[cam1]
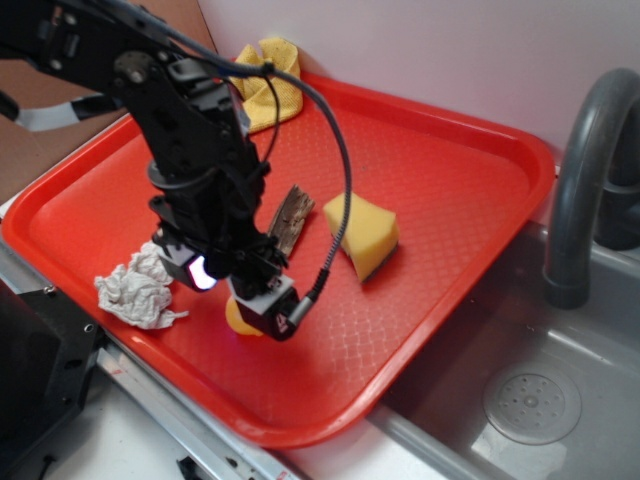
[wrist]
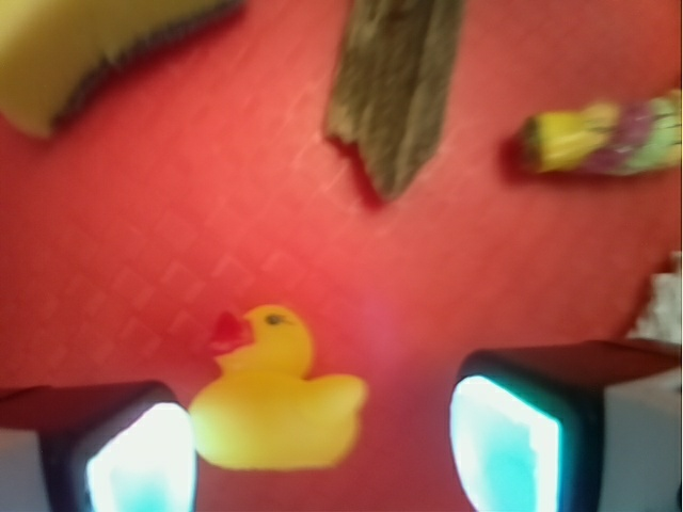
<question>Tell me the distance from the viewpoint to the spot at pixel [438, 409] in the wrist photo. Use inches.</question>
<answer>3.5</answer>
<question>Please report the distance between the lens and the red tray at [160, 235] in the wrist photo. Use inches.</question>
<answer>3.4</answer>
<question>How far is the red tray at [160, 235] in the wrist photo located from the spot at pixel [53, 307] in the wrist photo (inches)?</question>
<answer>1.4</answer>
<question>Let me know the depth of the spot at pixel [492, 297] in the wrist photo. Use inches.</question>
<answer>3.5</answer>
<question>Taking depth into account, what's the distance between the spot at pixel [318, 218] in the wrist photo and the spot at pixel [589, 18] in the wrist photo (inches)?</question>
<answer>3.7</answer>
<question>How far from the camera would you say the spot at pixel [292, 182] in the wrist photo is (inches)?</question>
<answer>3.4</answer>
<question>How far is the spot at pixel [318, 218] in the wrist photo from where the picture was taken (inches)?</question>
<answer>3.4</answer>
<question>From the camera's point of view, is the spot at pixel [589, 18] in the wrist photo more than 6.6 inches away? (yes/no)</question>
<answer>No.</answer>
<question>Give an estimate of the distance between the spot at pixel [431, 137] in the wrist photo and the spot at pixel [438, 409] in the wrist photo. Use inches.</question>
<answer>2.6</answer>
